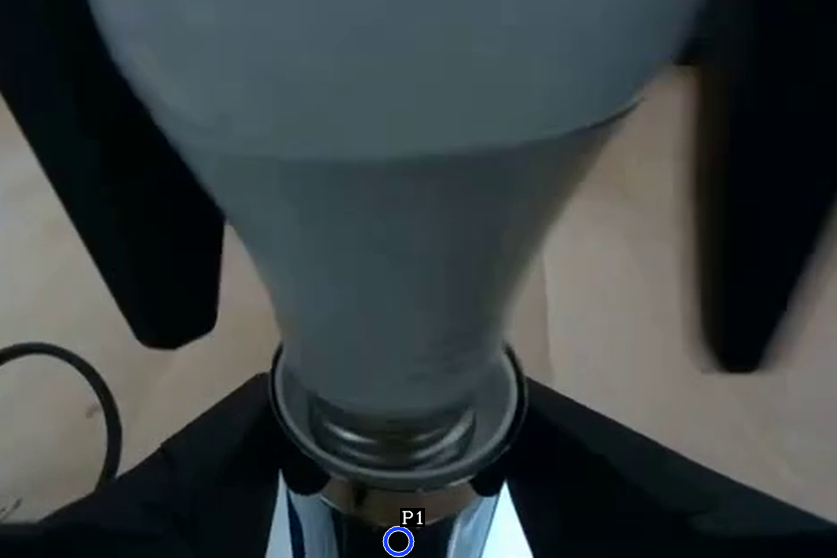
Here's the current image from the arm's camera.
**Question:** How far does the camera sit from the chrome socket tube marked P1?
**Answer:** 8.7 centimeters.

